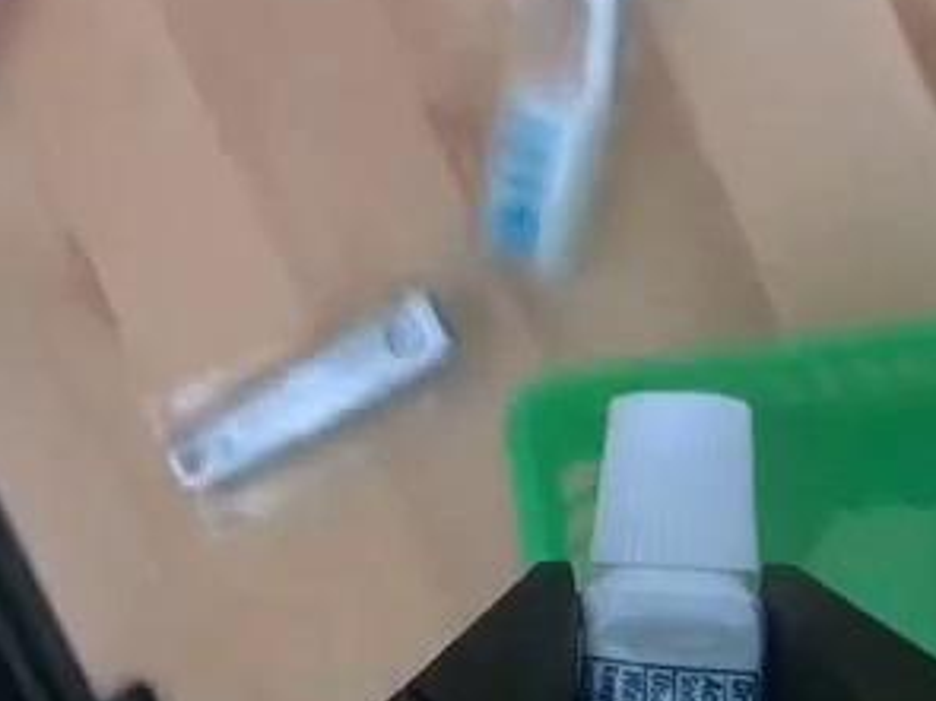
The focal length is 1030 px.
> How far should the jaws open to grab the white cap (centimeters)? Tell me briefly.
Around 1.4 cm across.
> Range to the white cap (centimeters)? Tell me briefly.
Around 9.3 cm.
